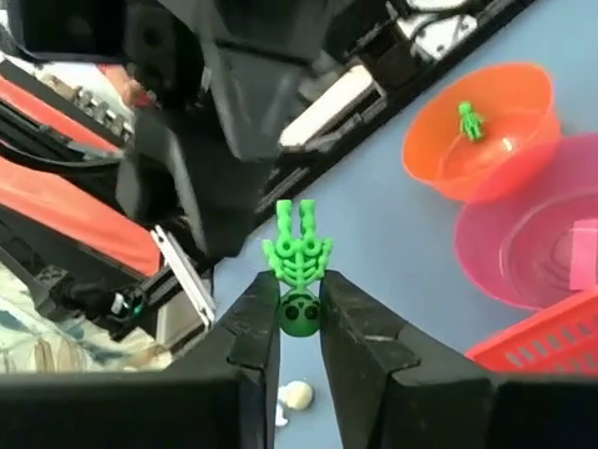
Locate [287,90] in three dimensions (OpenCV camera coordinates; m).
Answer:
(-0.003, -0.035, 0.105)

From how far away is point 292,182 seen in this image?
1.812ft

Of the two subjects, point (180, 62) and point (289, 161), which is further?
point (289, 161)

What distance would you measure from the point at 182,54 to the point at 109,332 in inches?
26.18

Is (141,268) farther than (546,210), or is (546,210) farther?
(141,268)

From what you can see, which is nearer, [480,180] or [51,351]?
[480,180]

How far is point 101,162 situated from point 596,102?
0.493 metres

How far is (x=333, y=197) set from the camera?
496 mm

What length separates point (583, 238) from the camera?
272 mm

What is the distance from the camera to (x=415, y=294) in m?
0.339

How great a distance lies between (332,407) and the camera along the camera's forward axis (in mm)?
335

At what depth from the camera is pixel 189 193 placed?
0.407ft

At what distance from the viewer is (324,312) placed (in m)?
0.098

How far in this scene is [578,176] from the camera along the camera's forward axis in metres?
0.286

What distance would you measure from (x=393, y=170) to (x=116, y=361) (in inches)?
78.21

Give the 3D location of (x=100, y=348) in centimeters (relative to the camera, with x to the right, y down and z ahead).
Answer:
(-99.2, 61.9, 193.0)

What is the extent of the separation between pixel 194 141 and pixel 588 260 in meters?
0.250

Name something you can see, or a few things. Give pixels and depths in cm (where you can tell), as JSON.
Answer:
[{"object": "orange bowl", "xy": [513, 137]}, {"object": "pink bowl", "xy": [546, 270], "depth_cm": 27.7}, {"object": "small green skeleton trinket", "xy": [297, 255], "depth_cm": 10.2}]
